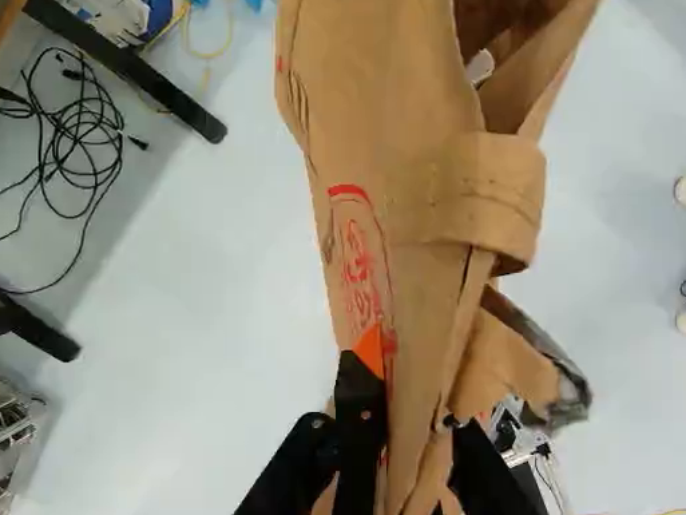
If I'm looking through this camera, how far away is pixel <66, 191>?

Looks like 114.1 cm.

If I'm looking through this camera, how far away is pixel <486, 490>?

Looks like 8.9 cm.

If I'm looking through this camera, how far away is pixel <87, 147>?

Looks like 112.6 cm.

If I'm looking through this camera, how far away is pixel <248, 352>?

Looks like 113.1 cm.

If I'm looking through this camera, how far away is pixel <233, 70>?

Looks like 107.6 cm.

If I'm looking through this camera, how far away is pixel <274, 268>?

Looks like 110.6 cm.

